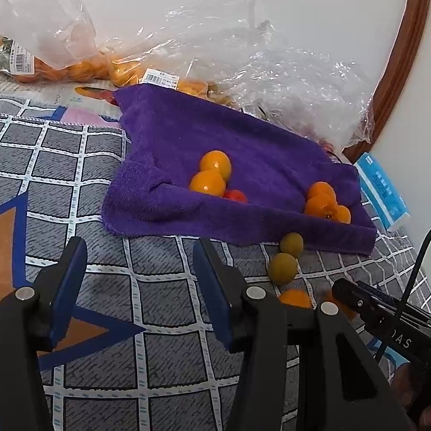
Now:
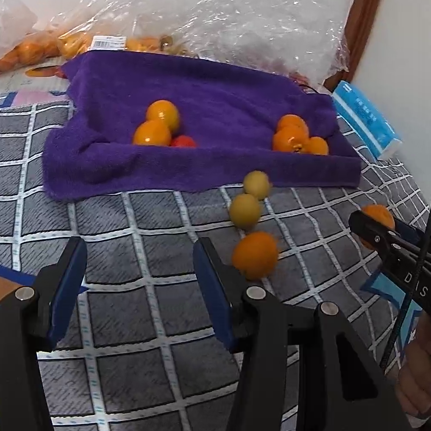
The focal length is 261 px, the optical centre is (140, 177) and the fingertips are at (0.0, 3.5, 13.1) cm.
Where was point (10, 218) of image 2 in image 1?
[60, 243]
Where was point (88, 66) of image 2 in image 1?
[147, 100]
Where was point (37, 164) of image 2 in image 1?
[93, 190]
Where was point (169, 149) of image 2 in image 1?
[229, 203]
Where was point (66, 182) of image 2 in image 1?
[127, 217]
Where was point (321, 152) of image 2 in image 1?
[345, 220]
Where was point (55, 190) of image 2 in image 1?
[114, 224]
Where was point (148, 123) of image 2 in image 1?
[207, 171]
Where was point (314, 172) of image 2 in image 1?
[337, 239]
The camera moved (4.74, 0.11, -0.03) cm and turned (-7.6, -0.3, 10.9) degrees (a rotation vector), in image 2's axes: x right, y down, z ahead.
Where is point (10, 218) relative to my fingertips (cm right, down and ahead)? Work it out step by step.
Same point in image 1: (60, 243)
Lens distortion: too large to triangulate
Estimated depth ≈ 16.7 cm
Right of the camera ≈ -9.1 cm
Down from the camera ≈ 2.9 cm
From the fingertips = (right, down, depth) - fingertips = (-9.1, 2.9, 16.7) - (0.0, 3.5, 13.1) = (-9.1, -0.6, 3.6) cm
If I closed now, would that point be between the fingertips? no
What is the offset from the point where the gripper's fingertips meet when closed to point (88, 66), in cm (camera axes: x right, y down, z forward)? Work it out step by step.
Same point in image 1: (147, 100)
Lens distortion: too large to triangulate
Estimated depth ≈ 27.6 cm
Right of the camera ≈ -5.9 cm
Down from the camera ≈ -12.7 cm
From the fingertips = (right, down, depth) - fingertips = (-5.9, -12.7, 27.6) - (0.0, 3.5, 13.1) = (-5.9, -16.2, 14.5) cm
If I closed now, would that point be between the fingertips? no
